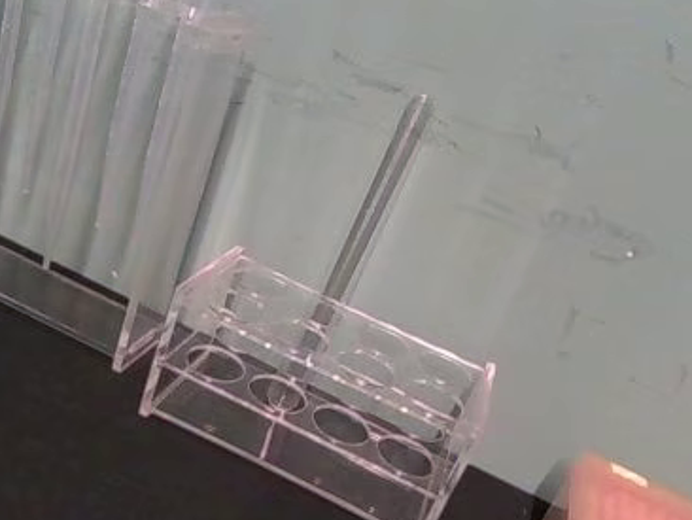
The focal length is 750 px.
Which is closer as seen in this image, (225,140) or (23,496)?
(23,496)

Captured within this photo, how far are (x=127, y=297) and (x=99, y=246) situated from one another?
0.036 m

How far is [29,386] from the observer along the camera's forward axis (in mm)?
353

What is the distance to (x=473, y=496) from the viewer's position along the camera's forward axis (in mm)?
405

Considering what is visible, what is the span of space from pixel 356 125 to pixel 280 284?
0.100m

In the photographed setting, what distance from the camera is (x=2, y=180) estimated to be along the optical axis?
46.3cm

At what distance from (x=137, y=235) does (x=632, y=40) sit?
0.287m

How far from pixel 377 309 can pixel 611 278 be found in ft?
0.412

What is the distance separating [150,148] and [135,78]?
3.9 cm

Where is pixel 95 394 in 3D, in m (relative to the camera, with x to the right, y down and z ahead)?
(-0.125, 0.067, 0.365)

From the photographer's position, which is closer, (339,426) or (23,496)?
(23,496)

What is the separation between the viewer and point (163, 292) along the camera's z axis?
17.88 inches

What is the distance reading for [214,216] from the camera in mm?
433

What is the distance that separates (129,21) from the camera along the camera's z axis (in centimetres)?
40.9

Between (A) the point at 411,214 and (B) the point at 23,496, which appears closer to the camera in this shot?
(B) the point at 23,496

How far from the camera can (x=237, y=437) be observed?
1.211 feet

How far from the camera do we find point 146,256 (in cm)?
45.0

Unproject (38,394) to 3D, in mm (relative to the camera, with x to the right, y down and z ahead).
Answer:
(-148, 65, 350)

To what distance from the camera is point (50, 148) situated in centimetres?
44.6

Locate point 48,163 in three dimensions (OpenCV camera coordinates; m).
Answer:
(-0.180, -0.058, 0.450)
